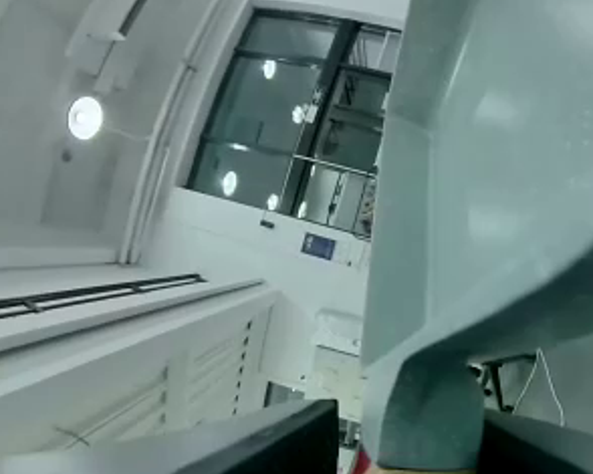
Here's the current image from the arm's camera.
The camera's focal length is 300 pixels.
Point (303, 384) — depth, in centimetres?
It's 397.2 centimetres away.
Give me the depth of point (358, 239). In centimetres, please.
Roughly 393.2 centimetres from the viewpoint.
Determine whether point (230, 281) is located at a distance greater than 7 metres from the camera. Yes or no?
No
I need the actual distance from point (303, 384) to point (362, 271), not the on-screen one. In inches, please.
The distance is about 69.2 inches.
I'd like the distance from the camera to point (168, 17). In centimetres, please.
405.6 centimetres or so.
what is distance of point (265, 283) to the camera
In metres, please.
4.185 metres from the camera.
